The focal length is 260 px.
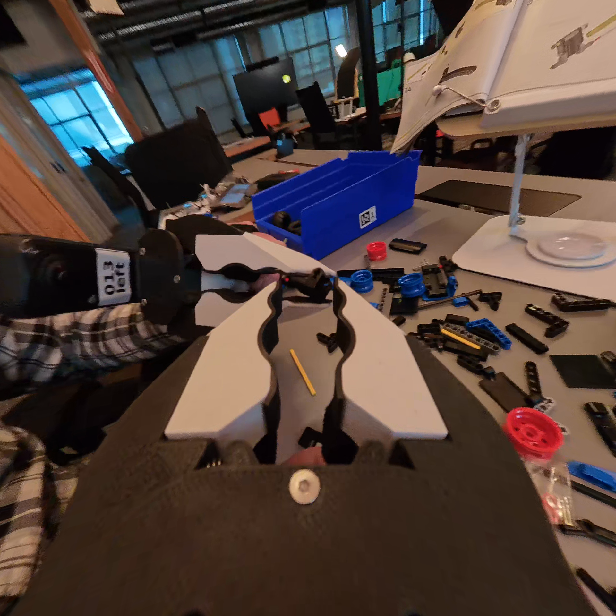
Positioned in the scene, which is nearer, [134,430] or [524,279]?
[134,430]

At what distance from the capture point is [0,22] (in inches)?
141.63

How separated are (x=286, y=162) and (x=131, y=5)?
5.407 meters

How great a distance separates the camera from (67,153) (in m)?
4.485

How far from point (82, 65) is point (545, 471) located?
696.0cm

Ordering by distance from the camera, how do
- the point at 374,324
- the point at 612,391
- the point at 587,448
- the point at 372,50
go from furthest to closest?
the point at 372,50 > the point at 612,391 > the point at 587,448 > the point at 374,324

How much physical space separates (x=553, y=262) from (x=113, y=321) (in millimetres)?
537

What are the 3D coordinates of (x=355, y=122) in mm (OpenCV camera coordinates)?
(433, -1696, 2366)

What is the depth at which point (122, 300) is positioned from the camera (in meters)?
0.195

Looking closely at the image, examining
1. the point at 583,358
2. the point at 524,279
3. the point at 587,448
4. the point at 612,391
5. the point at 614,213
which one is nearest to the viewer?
the point at 587,448

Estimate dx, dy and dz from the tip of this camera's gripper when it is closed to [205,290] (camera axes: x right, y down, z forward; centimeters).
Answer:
(-7.4, 0.3, 3.2)

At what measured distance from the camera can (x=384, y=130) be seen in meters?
2.315

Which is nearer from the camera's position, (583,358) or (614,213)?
(583,358)

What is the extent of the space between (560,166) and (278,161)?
1.755 metres

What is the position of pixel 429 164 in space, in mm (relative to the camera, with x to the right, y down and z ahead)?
(1138, -1349, 2428)

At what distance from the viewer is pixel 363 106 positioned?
276.8cm

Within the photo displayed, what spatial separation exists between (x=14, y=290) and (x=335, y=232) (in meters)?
0.409

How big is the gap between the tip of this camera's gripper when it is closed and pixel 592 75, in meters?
0.308

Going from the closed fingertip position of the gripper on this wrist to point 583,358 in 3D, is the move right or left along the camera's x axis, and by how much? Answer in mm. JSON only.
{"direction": "right", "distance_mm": 238}

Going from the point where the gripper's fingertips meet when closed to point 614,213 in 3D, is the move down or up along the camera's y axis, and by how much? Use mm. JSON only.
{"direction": "up", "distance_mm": 119}

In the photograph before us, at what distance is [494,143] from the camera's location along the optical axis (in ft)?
6.859

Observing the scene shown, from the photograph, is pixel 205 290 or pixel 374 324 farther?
pixel 205 290

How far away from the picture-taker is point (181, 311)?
196 millimetres

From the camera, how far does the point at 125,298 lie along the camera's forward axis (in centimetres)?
19.8

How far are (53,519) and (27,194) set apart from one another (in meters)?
0.587

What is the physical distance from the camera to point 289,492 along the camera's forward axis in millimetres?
49

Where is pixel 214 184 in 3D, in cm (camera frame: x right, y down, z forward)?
(-38.6, -50.7, 106.3)
